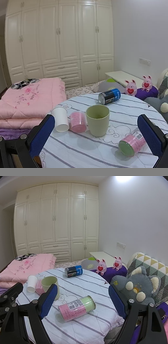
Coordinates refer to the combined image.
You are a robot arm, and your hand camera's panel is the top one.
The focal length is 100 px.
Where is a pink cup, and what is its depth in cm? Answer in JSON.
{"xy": [78, 121], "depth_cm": 33.5}
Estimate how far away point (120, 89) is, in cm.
127.8
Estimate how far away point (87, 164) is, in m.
0.22
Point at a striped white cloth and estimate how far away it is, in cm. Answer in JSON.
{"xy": [91, 164], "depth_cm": 22.1}
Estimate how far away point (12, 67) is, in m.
1.49
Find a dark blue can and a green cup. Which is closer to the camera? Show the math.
Dark blue can: pixel (109, 96), depth ≈ 50.3 cm
Green cup: pixel (98, 120), depth ≈ 28.3 cm
Compare the depths: 28.3 < 50.3
Answer: green cup
